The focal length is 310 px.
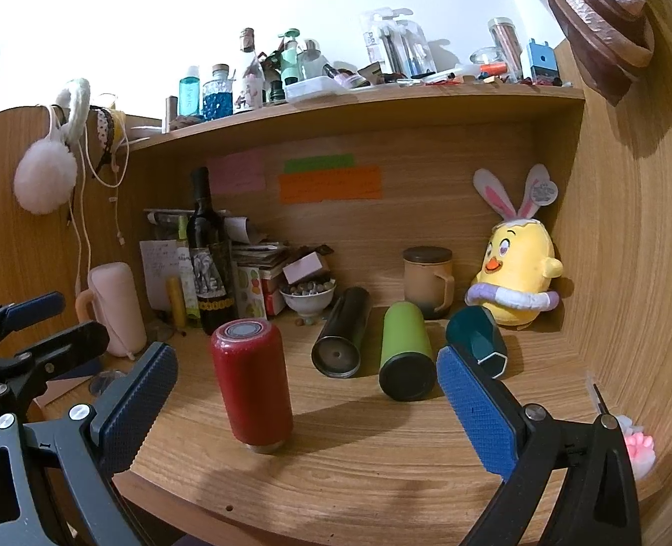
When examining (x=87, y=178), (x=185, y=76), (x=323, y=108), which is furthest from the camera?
(x=185, y=76)

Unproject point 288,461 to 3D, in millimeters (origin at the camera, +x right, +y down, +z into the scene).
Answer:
(-41, 177, 248)

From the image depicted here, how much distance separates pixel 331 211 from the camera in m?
0.61

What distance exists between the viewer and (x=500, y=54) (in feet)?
1.14

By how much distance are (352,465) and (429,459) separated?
0.07 metres

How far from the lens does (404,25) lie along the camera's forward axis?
427 mm

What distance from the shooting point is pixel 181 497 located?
7.48 inches

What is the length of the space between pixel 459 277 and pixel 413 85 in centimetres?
38.3

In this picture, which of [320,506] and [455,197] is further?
[455,197]

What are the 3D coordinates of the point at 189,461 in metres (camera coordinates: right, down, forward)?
(-0.137, 0.187, 0.235)

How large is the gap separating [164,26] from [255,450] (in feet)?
3.29

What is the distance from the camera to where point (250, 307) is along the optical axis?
573mm

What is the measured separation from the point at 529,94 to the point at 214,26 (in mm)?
719

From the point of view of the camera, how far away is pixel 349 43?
0.51 metres

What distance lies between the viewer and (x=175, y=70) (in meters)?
0.59

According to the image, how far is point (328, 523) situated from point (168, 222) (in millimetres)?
556

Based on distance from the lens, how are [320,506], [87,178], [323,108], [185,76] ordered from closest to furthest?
[320,506] → [323,108] → [87,178] → [185,76]

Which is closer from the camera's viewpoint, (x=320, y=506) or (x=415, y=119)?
(x=320, y=506)

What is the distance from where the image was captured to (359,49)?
1.665 ft

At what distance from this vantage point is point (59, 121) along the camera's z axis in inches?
11.66

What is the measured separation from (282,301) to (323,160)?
29.2cm

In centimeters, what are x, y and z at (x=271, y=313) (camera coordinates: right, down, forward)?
(-12.1, 7.8, 57.3)

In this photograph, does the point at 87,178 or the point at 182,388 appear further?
the point at 87,178
